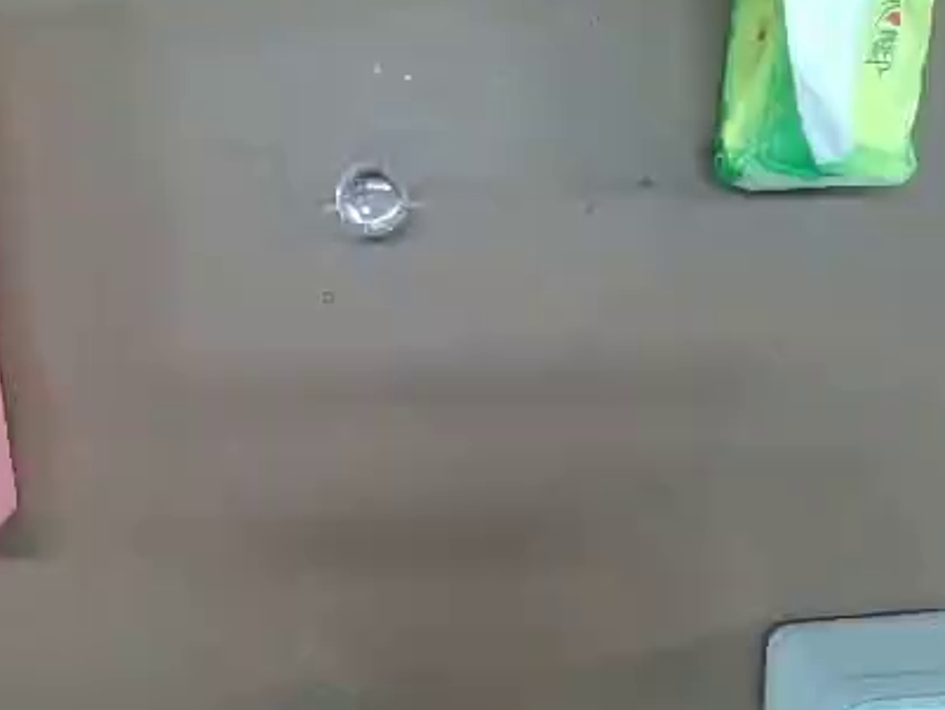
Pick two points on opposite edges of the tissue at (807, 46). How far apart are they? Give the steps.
Physical size: about 9.7 cm
Edges: (729, 38), (925, 59)
Size in pixels = sqrt((925 - 729)^2 + (59 - 38)^2) = 197 px
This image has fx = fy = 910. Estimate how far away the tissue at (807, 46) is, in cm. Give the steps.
Depth = focal length * physical size / size in pixels = 910 * 9.7 / 197 = 44.8 cm
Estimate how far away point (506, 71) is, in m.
0.517
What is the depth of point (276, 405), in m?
0.575
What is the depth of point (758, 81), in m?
0.474
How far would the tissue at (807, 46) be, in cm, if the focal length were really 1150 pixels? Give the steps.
Depth = focal length * physical size / size in pixels = 1150 * 9.7 / 197 = 56.6 cm
